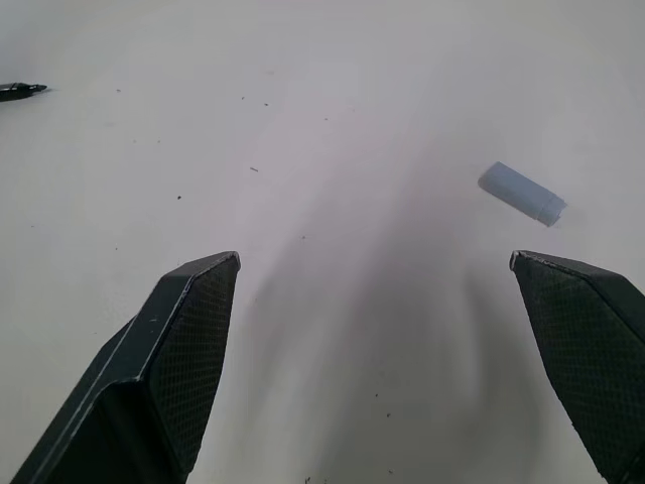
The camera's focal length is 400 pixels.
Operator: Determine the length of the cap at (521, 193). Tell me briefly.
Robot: Around 1.3 inches, longest side.
